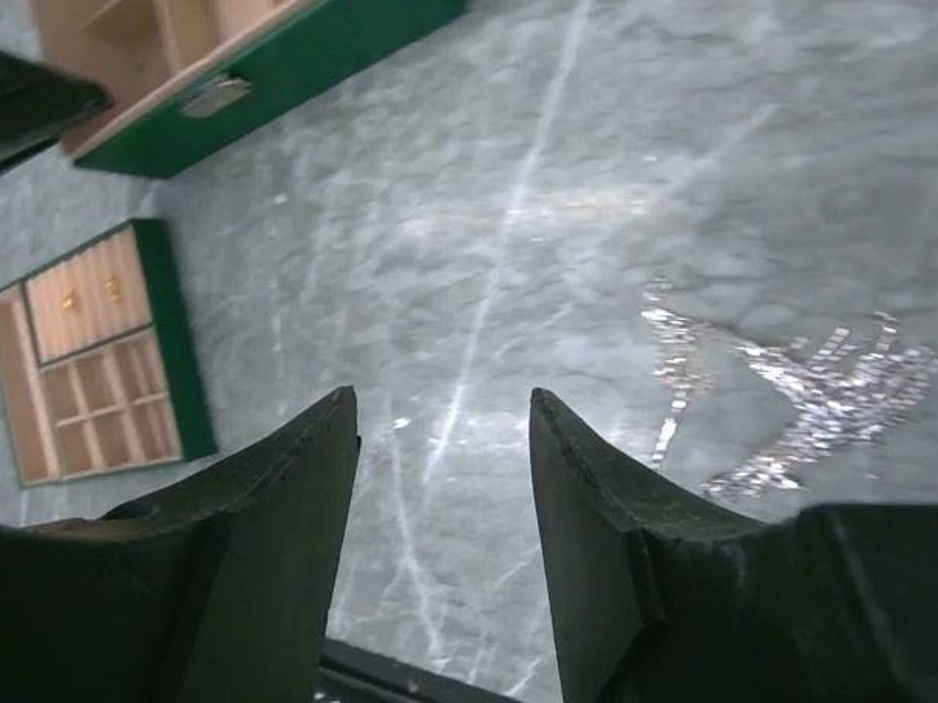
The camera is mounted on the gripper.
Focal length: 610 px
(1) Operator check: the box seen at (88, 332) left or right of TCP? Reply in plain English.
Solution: With respect to the fingers, the box seen at (88, 332) is located on the left.
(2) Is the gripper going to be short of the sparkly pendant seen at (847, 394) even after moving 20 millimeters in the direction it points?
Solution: yes
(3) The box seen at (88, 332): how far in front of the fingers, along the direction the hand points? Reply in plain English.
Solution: Along the tool axis, the box seen at (88, 332) sits beyond the tool tip by 0.177 meters.
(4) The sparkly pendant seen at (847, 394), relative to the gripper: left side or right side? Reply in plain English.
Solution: Horizontally, the sparkly pendant seen at (847, 394) is offset from the gripper to the right.
